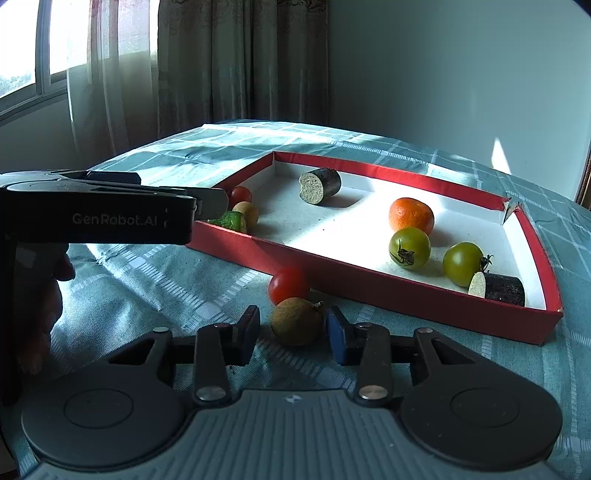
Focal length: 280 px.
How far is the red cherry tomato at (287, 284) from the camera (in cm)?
17.5
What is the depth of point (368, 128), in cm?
117.6
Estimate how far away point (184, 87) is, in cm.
85.1
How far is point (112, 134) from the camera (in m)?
0.71
